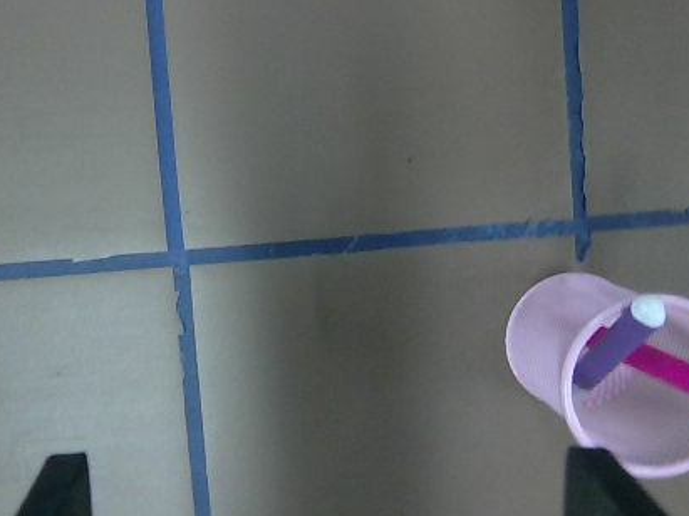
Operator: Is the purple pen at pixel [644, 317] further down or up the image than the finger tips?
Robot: Up
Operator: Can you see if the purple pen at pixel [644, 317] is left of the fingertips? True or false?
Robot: False
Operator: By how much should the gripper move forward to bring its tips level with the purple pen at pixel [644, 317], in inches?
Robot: 7.6 in
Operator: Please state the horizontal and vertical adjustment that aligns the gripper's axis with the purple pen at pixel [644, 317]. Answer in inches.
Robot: 6.3 in to the right; 0.9 in down
